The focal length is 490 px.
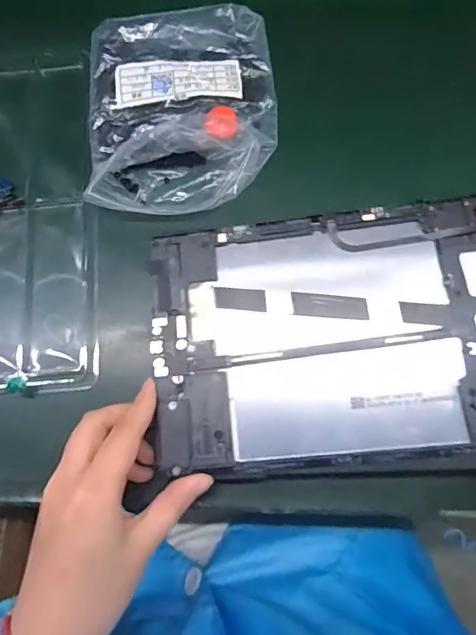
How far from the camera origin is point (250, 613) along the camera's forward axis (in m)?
0.368

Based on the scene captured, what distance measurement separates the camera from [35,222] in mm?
349

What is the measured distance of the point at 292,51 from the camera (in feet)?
2.165

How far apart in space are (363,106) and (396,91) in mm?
45

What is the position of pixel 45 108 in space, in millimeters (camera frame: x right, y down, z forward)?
(-154, -167, 365)

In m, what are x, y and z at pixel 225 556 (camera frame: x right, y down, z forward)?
(-0.012, 0.194, 0.431)

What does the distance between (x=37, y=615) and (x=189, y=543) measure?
21.5cm

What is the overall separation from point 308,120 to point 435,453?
21.15 inches

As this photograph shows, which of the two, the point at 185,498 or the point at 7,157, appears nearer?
the point at 185,498

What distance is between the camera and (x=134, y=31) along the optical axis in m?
0.362

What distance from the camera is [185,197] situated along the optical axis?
0.357 metres

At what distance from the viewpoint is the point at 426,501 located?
1.074ft

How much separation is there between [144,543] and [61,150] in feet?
0.941

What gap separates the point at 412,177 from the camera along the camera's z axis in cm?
65.2

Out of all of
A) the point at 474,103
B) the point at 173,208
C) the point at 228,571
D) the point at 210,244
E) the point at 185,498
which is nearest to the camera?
the point at 185,498

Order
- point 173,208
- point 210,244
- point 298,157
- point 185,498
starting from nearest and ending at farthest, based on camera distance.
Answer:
point 185,498 < point 210,244 < point 173,208 < point 298,157

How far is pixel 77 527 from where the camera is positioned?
25.1 centimetres

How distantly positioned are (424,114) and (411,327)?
464 mm

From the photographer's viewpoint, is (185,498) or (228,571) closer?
(185,498)

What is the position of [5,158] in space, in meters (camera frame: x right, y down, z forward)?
(-0.180, -0.123, 0.356)

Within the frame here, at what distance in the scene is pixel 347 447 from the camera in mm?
285

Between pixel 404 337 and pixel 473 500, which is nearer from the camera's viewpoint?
pixel 404 337

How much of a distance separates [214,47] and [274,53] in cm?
34.1
